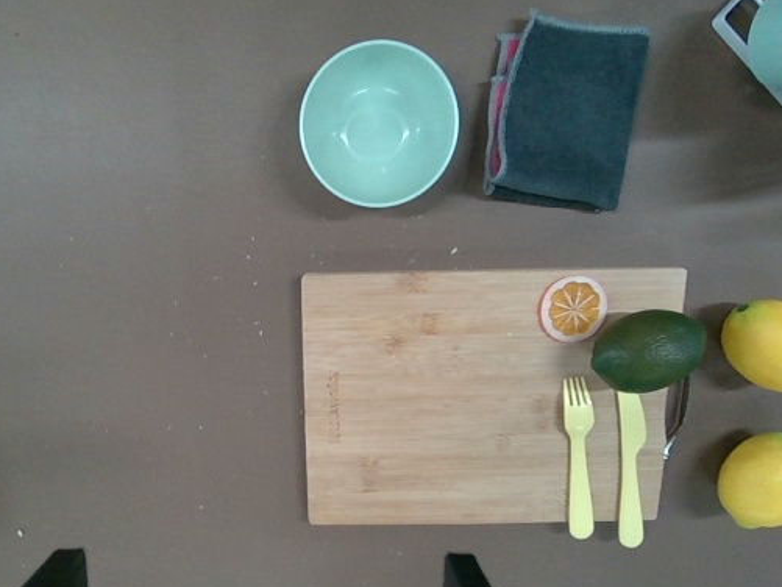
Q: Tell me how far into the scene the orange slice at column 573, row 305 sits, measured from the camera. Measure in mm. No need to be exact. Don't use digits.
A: five hundred thirteen millimetres
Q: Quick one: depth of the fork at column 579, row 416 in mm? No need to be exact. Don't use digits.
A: five hundred twenty-nine millimetres
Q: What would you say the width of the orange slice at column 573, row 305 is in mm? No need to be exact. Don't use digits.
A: fifty-five millimetres
